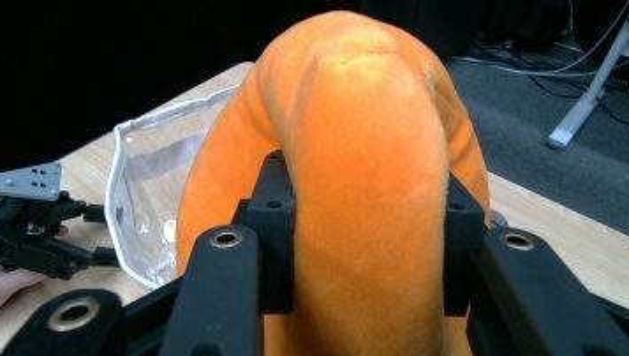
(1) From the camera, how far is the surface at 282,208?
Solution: Approximately 8.1 centimeters.
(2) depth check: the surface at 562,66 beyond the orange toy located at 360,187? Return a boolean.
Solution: True
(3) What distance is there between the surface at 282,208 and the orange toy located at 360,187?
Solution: It's about 1.8 centimeters.
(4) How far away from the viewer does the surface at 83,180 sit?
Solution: 55.4 centimeters.
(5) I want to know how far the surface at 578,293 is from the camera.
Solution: Around 6.1 centimeters.
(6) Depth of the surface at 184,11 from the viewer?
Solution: The camera is 117.6 centimeters from the surface at 184,11.
